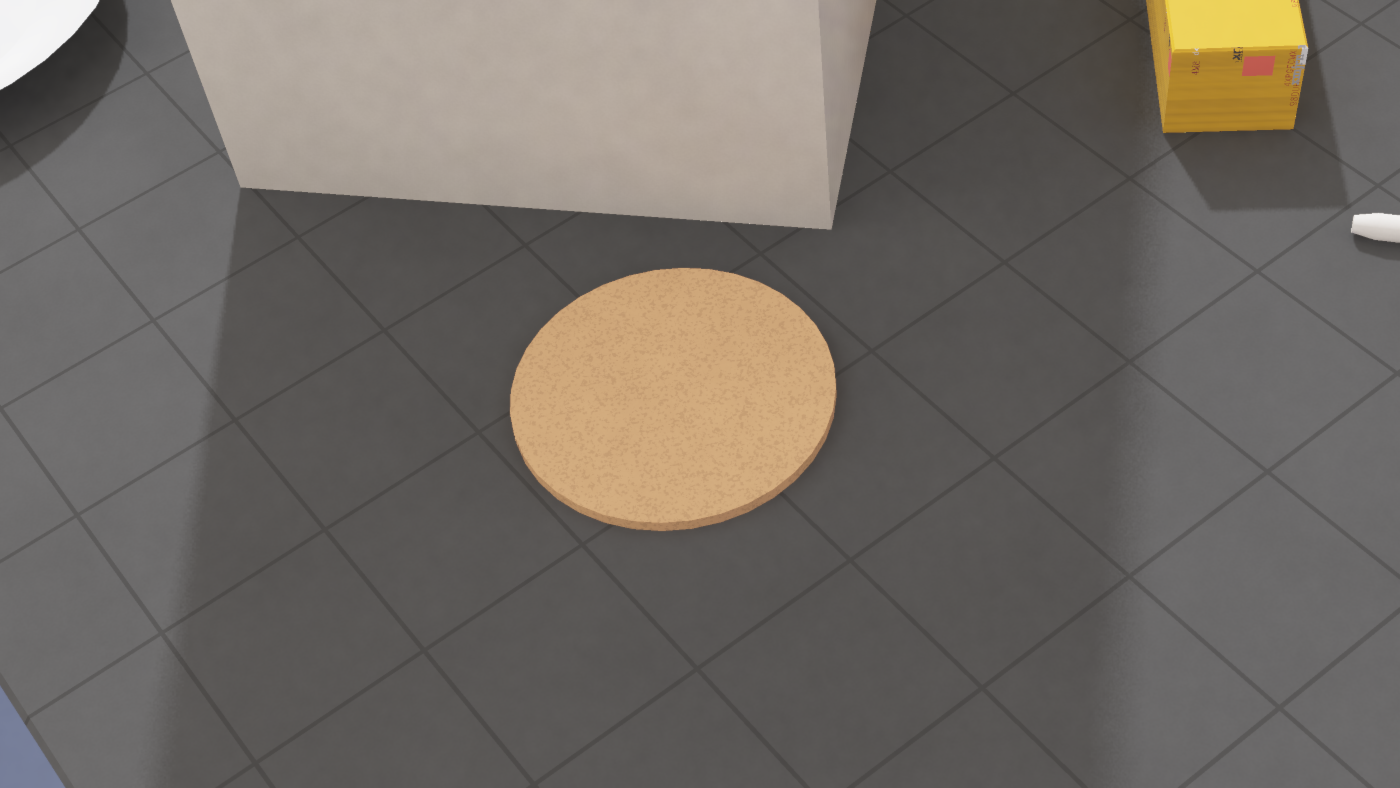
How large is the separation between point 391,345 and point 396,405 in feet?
0.080

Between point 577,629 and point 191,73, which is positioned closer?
point 577,629

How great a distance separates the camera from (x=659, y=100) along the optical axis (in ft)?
2.030

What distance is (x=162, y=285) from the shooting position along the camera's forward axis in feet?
2.166

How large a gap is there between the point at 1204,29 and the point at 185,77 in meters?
0.350

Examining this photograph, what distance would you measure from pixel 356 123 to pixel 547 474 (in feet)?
0.460

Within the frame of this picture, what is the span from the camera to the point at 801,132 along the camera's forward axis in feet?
2.029

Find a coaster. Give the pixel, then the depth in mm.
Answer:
[673,399], 606 mm

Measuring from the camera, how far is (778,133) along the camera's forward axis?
62.0 centimetres

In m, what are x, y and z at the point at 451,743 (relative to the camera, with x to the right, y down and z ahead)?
(-0.066, 0.093, 0.544)

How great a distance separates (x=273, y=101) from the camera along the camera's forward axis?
65.0cm

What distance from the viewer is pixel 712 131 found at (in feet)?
2.050

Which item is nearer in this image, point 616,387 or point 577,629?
point 577,629

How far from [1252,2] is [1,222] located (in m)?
0.416

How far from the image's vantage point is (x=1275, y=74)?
640mm

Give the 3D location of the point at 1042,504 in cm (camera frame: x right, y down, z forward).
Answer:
(9.6, 3.1, 57.5)

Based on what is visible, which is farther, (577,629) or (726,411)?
(726,411)

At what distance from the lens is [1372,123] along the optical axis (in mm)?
657
